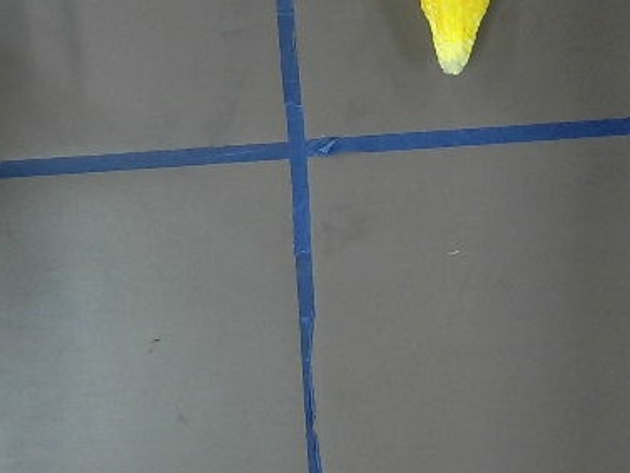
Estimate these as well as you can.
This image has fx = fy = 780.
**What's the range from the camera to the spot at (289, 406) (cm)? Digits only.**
47.9

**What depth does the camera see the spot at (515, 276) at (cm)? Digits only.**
47.0

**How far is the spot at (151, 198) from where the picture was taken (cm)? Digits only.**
45.9

